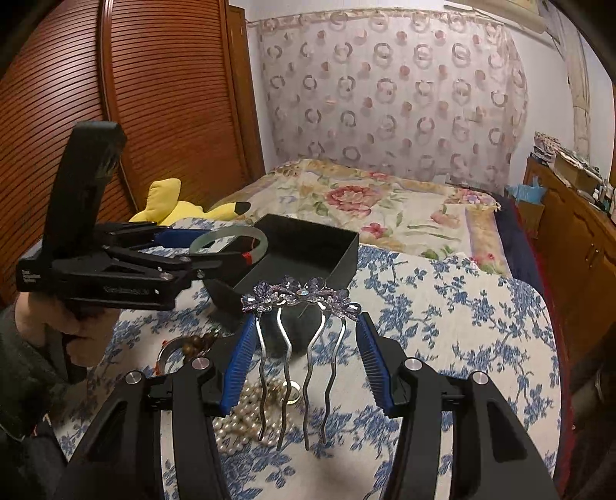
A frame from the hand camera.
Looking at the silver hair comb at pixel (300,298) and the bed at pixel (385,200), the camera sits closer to the silver hair comb.
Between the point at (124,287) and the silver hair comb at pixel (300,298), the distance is 9.3 centimeters.
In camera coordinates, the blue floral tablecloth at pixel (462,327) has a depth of 20.4 centimeters.
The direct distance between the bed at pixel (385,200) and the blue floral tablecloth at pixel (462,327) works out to 93.0 centimeters.
